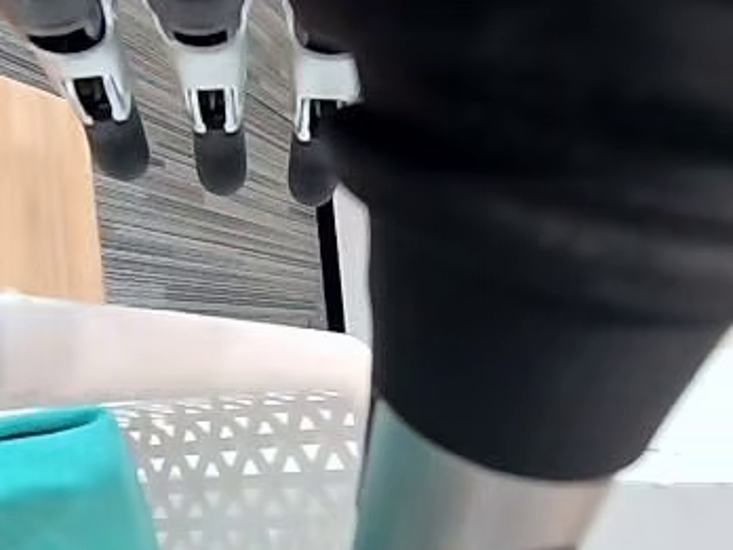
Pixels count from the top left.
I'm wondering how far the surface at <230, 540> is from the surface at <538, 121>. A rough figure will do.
20 centimetres
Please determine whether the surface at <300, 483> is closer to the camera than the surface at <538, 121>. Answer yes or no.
no
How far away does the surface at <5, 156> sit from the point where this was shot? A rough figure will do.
24 centimetres
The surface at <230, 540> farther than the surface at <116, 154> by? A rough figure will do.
4 centimetres
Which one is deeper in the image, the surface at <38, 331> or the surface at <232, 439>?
the surface at <232, 439>
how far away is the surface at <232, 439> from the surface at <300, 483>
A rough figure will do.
3 centimetres
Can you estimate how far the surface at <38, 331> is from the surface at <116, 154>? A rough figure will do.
10 centimetres
